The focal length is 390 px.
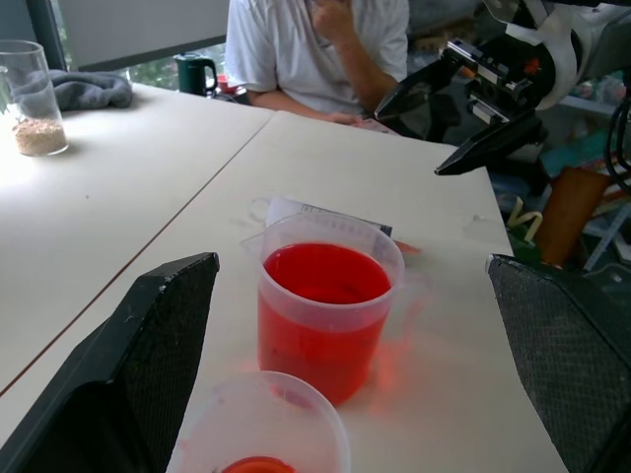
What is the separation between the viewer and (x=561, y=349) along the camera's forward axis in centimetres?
7.1

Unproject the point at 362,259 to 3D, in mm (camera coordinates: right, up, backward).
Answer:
(32, -15, -270)

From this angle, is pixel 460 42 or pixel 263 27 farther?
pixel 263 27

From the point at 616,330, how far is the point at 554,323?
1.2 cm

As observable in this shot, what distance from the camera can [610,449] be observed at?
6.3 cm

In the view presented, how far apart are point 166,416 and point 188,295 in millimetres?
24

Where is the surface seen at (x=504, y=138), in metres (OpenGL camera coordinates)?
(0.132, 0.070, -0.272)

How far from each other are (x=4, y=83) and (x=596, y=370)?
1.954 feet

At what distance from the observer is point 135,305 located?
0.07 m

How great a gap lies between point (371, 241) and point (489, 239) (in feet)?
0.84

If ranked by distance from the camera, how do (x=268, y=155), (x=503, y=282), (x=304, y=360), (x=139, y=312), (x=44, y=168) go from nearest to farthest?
(x=139, y=312) → (x=503, y=282) → (x=304, y=360) → (x=44, y=168) → (x=268, y=155)

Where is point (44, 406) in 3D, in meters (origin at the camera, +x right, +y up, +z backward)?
(-0.039, -0.024, -0.055)

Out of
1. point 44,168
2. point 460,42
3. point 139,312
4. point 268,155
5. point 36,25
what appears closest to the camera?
point 139,312

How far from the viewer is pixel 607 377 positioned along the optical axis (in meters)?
0.06

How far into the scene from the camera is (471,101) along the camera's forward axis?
0.30 meters

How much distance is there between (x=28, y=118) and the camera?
466 millimetres

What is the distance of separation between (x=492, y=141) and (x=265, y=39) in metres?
0.82

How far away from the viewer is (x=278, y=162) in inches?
22.04

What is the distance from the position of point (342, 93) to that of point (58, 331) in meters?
0.86

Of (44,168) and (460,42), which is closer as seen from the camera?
(460,42)

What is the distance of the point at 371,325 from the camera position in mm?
234

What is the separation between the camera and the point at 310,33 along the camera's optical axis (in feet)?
3.01
